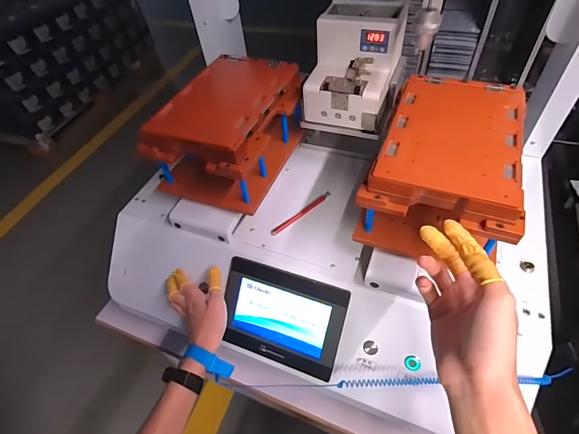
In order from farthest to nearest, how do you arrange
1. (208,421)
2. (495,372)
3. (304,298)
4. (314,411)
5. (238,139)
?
(208,421), (314,411), (304,298), (238,139), (495,372)

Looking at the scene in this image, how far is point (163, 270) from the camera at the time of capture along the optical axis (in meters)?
0.649

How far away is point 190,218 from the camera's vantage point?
0.598 metres

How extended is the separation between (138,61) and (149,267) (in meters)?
2.127

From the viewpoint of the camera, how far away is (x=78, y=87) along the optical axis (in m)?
1.868

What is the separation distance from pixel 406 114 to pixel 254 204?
0.272m

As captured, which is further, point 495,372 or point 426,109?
point 426,109

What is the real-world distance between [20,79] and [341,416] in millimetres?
1915

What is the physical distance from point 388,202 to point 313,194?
0.224m

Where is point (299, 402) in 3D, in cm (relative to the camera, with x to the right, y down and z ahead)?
(1.7, 33.4, 62.0)

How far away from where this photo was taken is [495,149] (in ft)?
1.418

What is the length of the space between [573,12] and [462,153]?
310mm

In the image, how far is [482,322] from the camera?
27.3 cm

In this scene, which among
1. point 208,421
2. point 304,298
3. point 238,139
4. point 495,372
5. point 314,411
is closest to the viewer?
point 495,372

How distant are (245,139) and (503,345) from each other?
1.279 ft

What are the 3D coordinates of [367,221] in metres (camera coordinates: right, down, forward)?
(0.114, 0.006, 0.504)

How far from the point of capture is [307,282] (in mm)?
537

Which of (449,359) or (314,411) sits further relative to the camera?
(314,411)

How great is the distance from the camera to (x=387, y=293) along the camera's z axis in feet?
1.631

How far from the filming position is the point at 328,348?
1.721ft

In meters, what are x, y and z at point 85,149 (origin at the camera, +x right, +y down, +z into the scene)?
(-1.079, -0.358, 1.822)

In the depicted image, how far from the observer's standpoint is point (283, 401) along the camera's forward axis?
624 millimetres

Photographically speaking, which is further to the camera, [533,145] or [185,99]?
[533,145]
